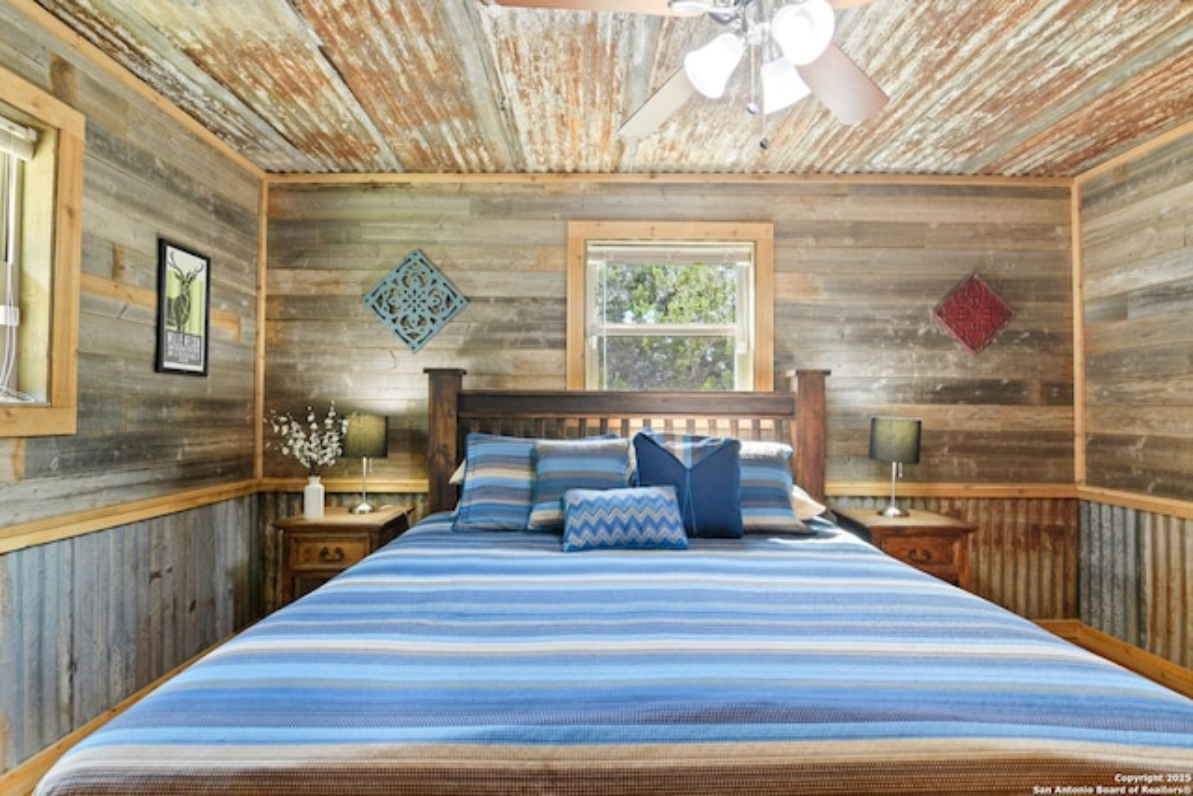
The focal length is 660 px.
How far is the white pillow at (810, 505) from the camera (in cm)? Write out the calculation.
Edges: (792, 487), (825, 512)
Actual span ≈ 18.2 cm
Apparent span = sqrt((825 - 792)^2 + (512 - 487)^2) = 41 px
Distance from the camera = focal length * actual span / apparent span = 660 * 18.2 / 41 = 293.0 cm
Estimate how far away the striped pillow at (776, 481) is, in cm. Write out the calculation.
Edges: (771, 442), (771, 532)
Actual span ≈ 37.9 cm
Apparent span = 532 - 442 = 90 px
Distance from the camera = focal length * actual span / apparent span = 660 * 37.9 / 90 = 277.9 cm
